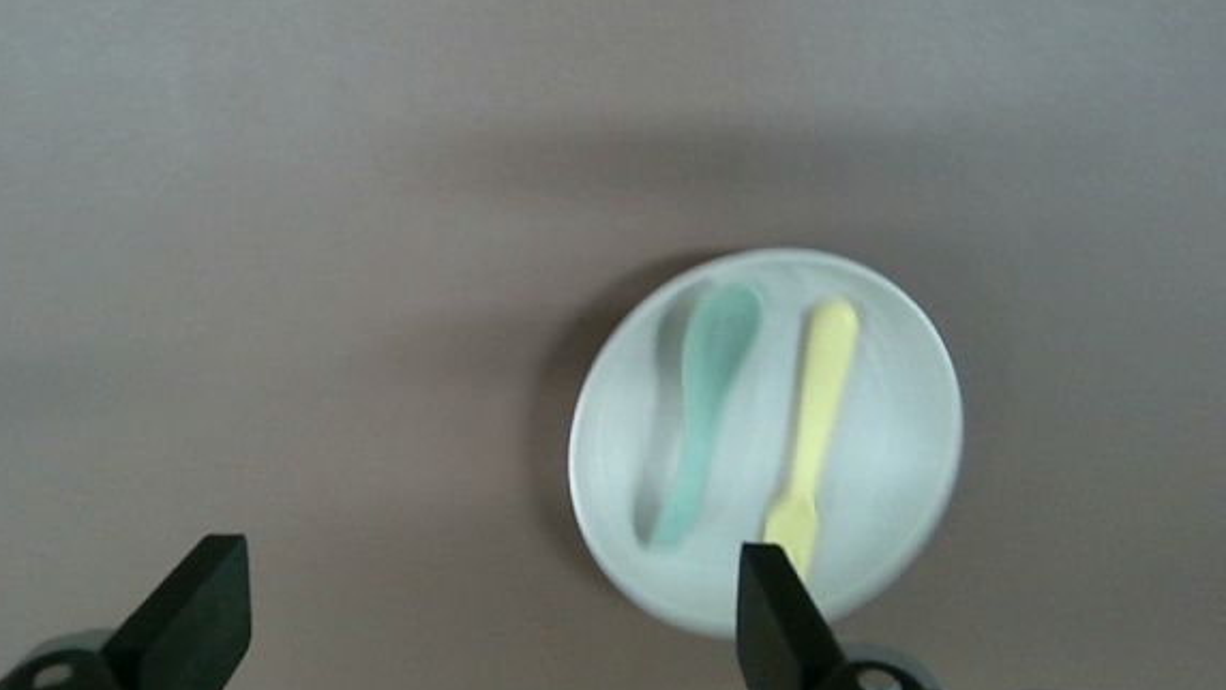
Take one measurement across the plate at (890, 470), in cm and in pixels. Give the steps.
Actual size ≈ 19.9 cm
Edge pixels: (571, 471), (960, 406)
Size in pixels = √((960 − 571)² + (471 − 406)²) = 394 px
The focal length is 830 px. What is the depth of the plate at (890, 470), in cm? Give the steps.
Depth = focal length × actual size / size in pixels = 830 × 19.9 / 394 = 41.9 cm
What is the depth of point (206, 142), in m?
0.37
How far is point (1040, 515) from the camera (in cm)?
45.8
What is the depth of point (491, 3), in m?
0.37
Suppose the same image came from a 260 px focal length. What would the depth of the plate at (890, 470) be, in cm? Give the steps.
Depth = focal length × actual size / size in pixels = 260 × 19.9 / 394 = 13.1 cm
